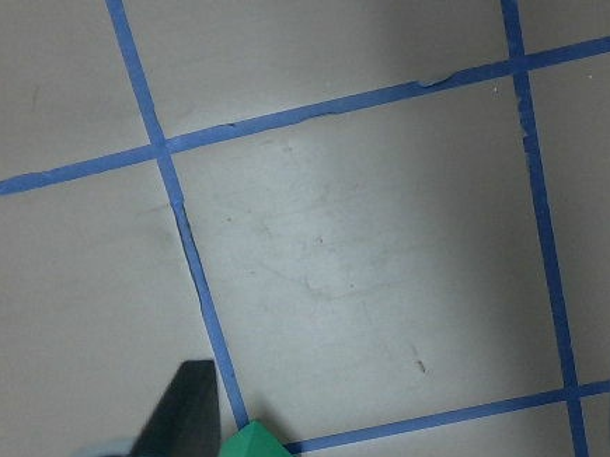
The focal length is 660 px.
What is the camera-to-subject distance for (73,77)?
17.24 inches

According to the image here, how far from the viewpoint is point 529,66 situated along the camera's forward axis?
1.328ft

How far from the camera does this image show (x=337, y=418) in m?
0.488

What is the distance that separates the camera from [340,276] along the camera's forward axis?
45.7 cm

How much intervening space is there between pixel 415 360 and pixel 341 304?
6.8cm

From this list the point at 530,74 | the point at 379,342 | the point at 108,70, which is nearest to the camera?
the point at 530,74

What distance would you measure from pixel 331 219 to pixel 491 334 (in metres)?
0.141

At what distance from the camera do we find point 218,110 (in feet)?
1.423

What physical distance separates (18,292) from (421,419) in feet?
0.991

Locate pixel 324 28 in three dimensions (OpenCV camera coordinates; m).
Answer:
(0.012, -0.126, 0.412)

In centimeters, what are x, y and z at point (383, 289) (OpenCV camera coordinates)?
(5.5, 4.3, 45.7)

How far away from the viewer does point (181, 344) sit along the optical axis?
48.3 cm

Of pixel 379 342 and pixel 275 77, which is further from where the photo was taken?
pixel 379 342

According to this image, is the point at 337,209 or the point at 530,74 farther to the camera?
the point at 337,209

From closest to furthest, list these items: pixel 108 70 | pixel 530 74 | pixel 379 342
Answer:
pixel 530 74, pixel 108 70, pixel 379 342

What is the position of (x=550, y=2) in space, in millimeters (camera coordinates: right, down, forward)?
(152, -141, 393)

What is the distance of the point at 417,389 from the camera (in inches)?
18.73

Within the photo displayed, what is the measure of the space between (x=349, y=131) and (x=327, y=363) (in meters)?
0.169

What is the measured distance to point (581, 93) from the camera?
0.406 m

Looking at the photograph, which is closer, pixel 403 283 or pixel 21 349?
pixel 403 283

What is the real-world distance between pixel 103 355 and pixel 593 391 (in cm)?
35.6

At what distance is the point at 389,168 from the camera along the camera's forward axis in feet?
1.419

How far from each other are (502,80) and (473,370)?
0.206m
